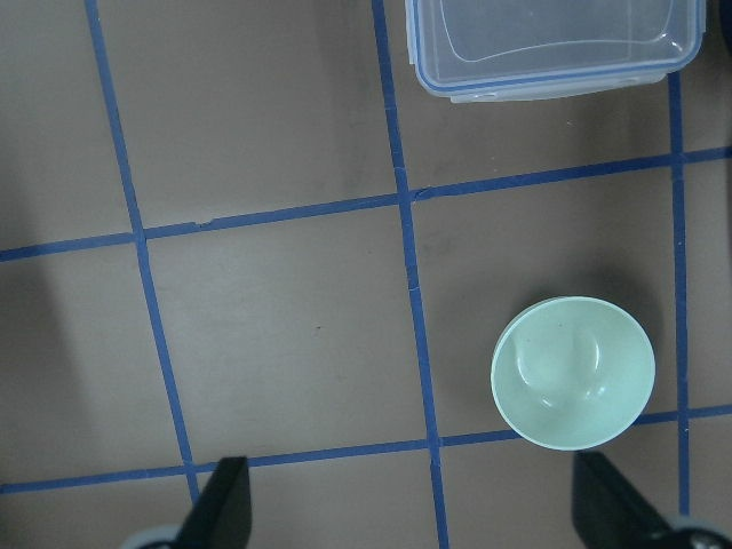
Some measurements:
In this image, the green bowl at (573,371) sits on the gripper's right.
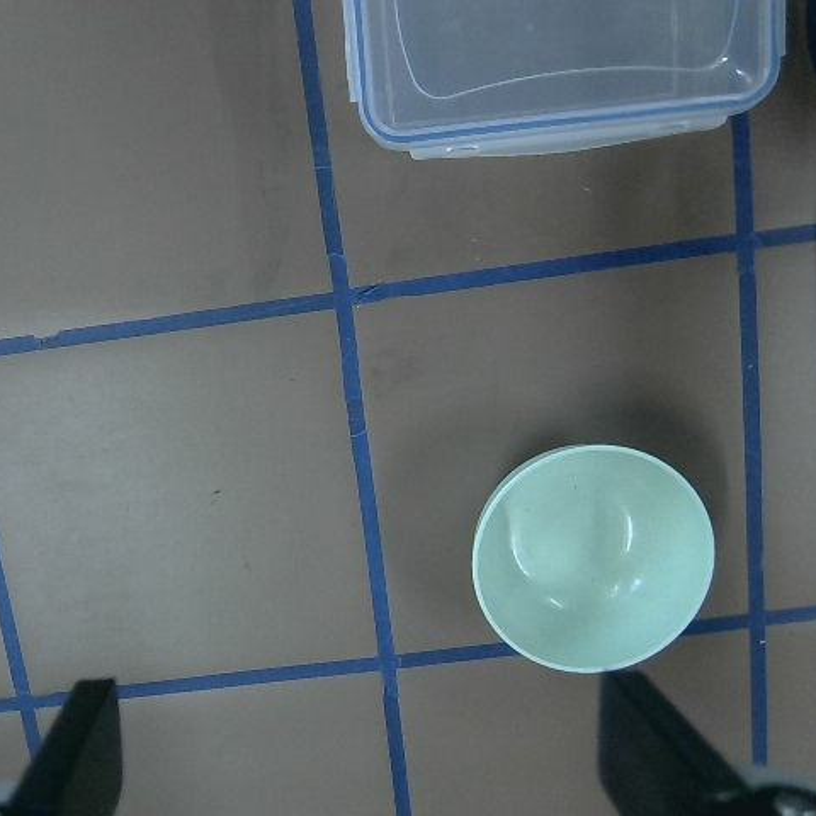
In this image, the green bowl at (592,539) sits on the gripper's right.
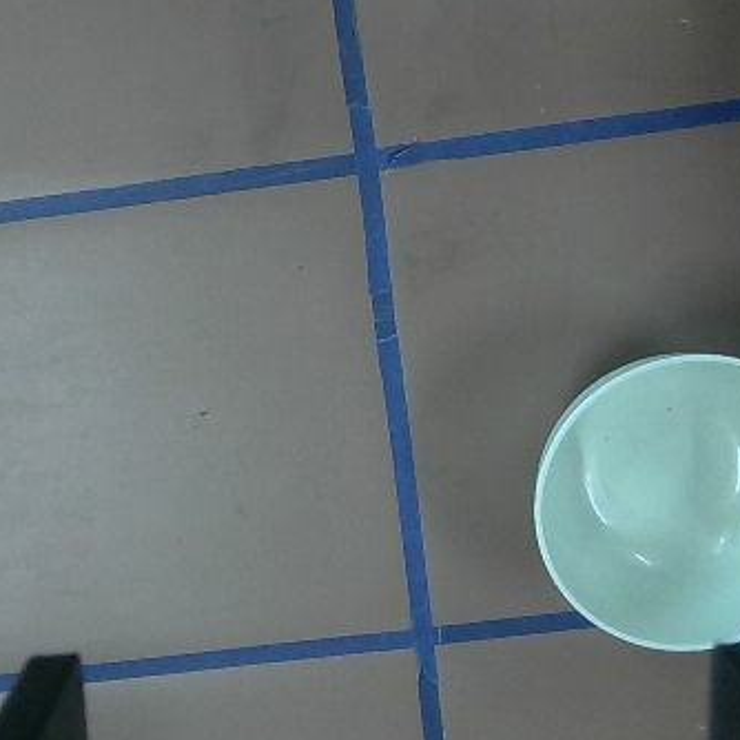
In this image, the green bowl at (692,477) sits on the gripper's right.
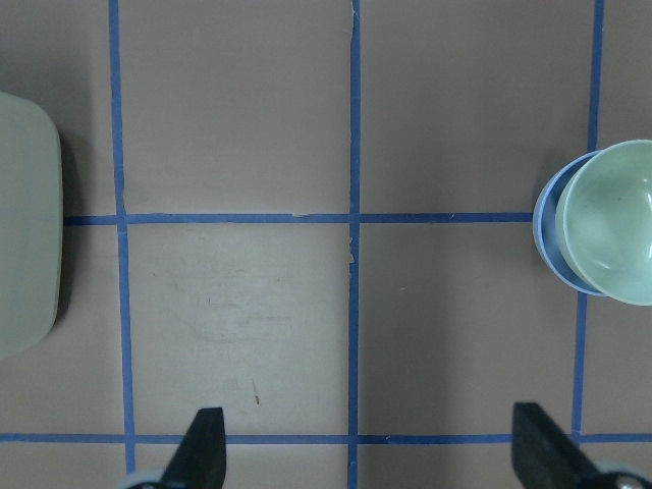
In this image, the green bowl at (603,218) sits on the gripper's right.
